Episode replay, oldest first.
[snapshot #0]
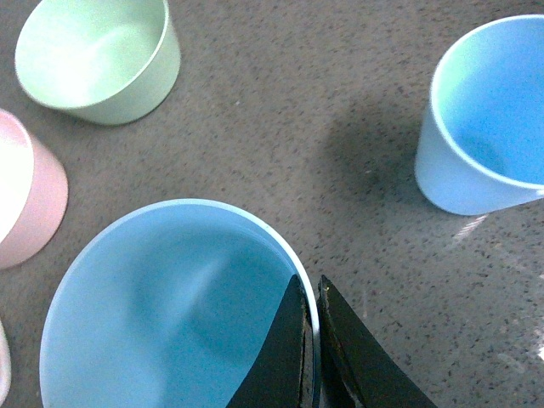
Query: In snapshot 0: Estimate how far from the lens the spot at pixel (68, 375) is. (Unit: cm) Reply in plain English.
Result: It's 10 centimeters away.
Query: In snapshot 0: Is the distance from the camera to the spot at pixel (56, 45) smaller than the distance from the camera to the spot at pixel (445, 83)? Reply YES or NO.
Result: NO
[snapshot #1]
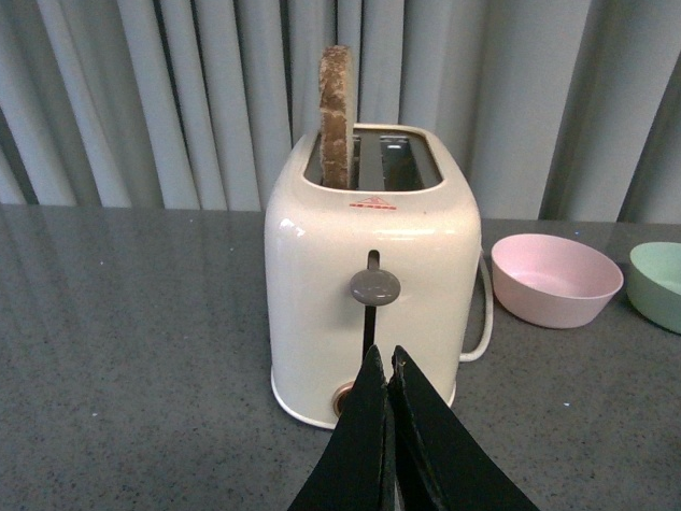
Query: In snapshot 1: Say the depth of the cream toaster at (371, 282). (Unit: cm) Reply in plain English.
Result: Around 19 centimeters.
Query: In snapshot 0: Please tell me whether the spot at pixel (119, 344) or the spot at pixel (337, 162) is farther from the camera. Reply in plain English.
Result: The spot at pixel (337, 162) is farther.
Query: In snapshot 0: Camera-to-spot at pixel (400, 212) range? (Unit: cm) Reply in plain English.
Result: The spot at pixel (400, 212) sits about 21 centimeters away.
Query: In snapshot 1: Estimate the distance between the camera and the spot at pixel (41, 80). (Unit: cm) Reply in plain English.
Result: I'd say 53 centimeters.
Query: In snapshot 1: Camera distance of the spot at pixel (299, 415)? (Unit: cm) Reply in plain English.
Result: That's 27 centimeters.
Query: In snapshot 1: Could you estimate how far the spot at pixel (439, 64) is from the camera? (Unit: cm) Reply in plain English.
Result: Its depth is about 49 centimeters.
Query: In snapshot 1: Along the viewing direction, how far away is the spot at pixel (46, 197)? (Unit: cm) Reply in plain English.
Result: It's 60 centimeters away.
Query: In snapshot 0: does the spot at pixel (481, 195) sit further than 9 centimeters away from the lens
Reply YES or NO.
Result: YES
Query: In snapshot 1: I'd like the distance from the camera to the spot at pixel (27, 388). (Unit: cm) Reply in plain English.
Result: It's 31 centimeters away.
